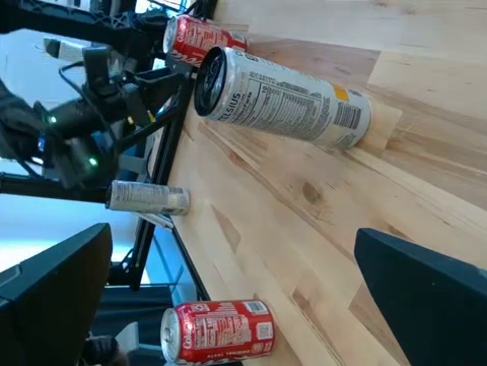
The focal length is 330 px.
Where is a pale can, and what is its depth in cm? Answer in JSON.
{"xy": [255, 95], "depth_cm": 24.9}
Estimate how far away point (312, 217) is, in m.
0.355
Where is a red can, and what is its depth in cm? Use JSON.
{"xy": [216, 331], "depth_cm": 34.8}
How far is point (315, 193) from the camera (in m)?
0.358
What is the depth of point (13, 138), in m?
0.429
